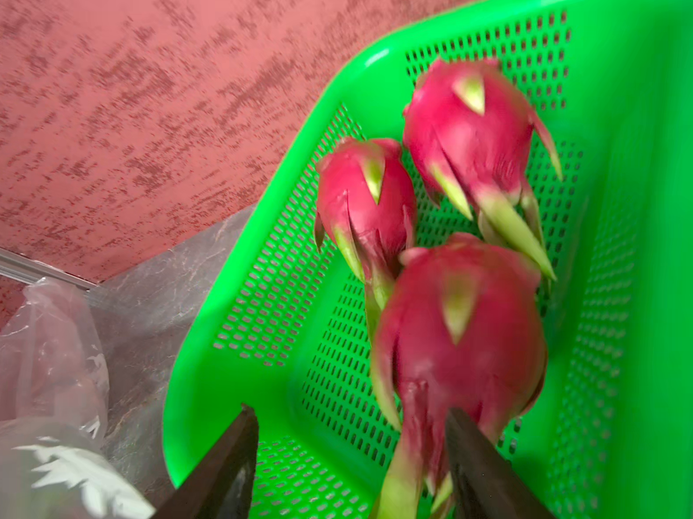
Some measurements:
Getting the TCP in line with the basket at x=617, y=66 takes 0.175 m to the right and 0.105 m up.
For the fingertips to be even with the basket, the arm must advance 0.167 m.
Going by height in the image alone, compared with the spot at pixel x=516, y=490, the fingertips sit higher.
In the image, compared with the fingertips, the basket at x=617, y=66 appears higher.
